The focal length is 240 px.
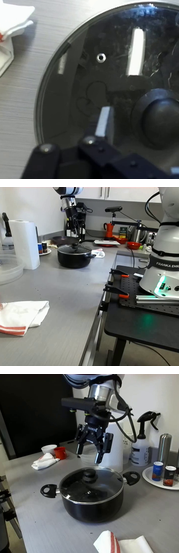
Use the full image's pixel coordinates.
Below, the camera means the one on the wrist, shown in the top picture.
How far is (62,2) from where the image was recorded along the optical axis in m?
0.36

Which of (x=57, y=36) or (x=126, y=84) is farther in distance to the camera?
(x=57, y=36)

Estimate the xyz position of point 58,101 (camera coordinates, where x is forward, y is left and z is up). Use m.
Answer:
(0.246, 0.029, -0.012)

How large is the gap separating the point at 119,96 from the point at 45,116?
75mm

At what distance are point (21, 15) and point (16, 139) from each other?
0.17m

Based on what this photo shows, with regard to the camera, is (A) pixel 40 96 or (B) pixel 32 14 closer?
(A) pixel 40 96

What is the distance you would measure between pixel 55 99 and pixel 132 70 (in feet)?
0.26

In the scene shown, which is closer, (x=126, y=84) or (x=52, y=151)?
(x=52, y=151)

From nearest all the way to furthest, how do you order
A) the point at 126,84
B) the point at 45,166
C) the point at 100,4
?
the point at 45,166
the point at 126,84
the point at 100,4

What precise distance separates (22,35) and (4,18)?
59 millimetres

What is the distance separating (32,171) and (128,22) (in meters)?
0.18

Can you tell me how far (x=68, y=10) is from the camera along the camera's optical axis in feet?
1.19

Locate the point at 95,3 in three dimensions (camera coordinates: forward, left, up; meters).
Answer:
(0.361, -0.009, 0.127)

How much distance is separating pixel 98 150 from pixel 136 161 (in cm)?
2.2

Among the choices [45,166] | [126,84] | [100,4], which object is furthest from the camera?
[100,4]

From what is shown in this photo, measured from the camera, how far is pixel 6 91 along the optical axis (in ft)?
1.21

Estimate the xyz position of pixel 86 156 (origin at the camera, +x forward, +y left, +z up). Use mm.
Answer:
(109, 1, -29)

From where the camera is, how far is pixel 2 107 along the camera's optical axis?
0.37m

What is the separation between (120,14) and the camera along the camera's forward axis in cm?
24.3

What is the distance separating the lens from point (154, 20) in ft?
0.78

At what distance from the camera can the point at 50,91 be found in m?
0.25

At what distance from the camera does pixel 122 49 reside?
0.777 ft

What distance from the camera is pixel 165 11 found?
0.24m
